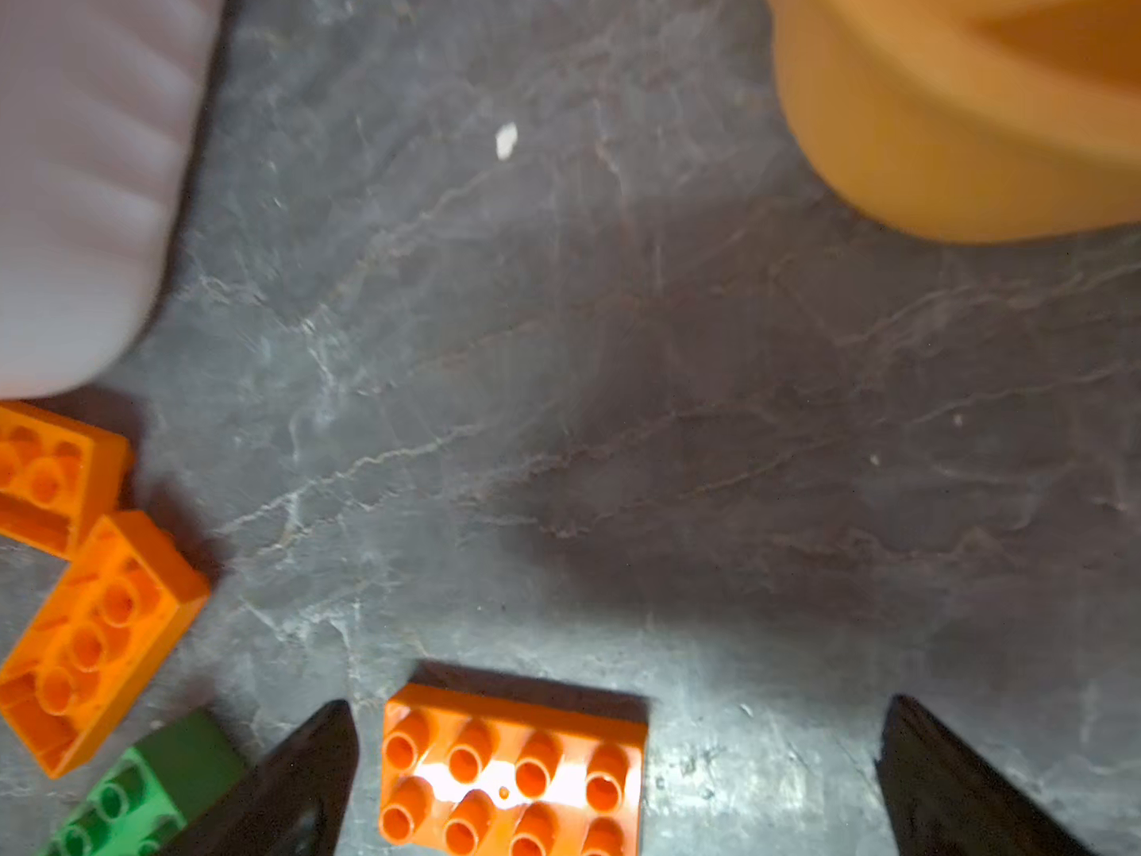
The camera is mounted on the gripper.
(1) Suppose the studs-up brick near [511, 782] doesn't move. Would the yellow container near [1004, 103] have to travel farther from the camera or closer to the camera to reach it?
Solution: Farther
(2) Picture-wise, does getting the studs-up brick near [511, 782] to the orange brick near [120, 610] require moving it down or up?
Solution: Up
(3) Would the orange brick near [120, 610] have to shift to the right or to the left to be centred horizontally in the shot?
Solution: Right
